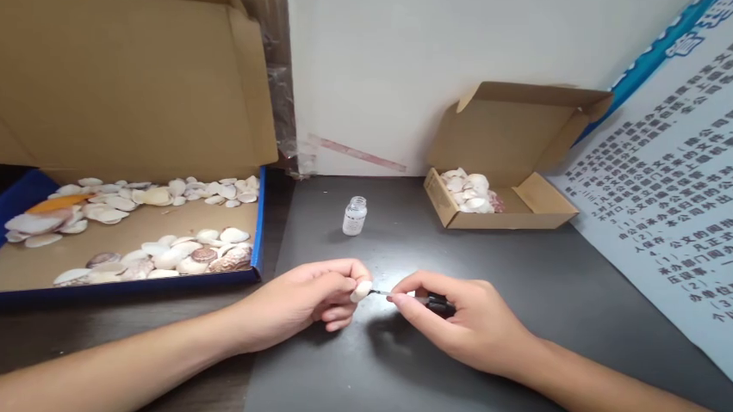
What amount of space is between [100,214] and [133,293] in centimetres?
14.3

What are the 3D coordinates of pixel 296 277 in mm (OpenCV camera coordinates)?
(-55, 74, 203)

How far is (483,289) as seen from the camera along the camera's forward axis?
0.650 feet

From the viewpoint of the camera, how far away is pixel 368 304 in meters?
0.26

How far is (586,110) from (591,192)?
14.0 centimetres

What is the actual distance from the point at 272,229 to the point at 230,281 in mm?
100

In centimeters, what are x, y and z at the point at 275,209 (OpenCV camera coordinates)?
(-12.0, 0.7, 35.3)

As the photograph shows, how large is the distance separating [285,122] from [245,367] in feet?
1.12

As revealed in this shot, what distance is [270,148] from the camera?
1.127 ft

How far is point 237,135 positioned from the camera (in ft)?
1.12

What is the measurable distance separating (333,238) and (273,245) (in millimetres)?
72

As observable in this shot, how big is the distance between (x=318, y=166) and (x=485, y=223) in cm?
25.7

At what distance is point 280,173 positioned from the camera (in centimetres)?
41.9

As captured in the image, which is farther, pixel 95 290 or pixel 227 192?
pixel 227 192

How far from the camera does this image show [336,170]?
423 mm

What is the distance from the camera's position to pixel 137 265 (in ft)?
0.82

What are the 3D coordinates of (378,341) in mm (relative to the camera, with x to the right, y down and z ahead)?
(11, 159, 226)

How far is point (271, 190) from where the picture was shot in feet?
1.26

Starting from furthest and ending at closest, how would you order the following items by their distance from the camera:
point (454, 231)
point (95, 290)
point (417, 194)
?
point (417, 194), point (454, 231), point (95, 290)

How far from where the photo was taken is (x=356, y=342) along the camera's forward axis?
0.22 m

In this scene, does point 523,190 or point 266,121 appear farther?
point 523,190

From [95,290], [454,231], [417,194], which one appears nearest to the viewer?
[95,290]
